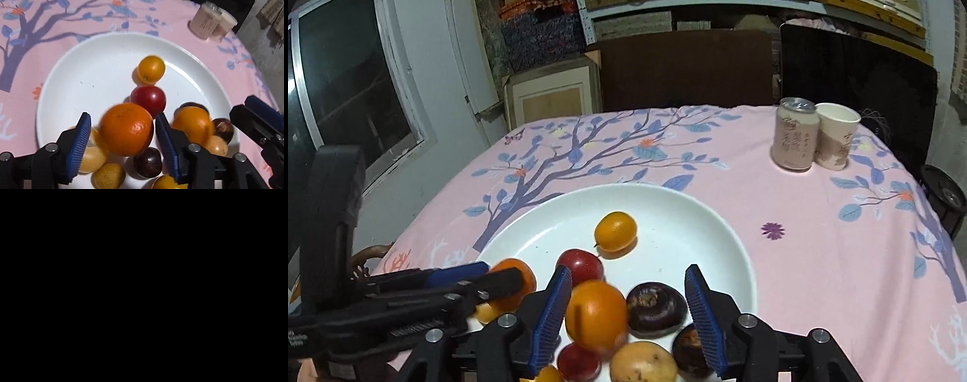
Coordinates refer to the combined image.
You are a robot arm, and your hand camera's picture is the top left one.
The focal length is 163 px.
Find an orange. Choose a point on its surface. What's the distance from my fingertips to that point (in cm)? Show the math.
Where the fingertips would meet: pixel (122, 119), depth ≈ 13.1 cm
Orange: pixel (126, 128), depth ≈ 10.7 cm
Forward = object depth - fingertip depth = 10.7 - 13.1 = -2.4 cm
Right of the fingertips ≈ 0.3 cm
Down from the fingertips ≈ 0.0 cm
Total distance = √(forward² + right² + down²) = √((-2.4)² + 0.3² + 0.0²) = 2.4 cm
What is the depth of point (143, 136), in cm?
10.9
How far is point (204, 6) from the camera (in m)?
0.347
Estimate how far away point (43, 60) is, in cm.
20.4
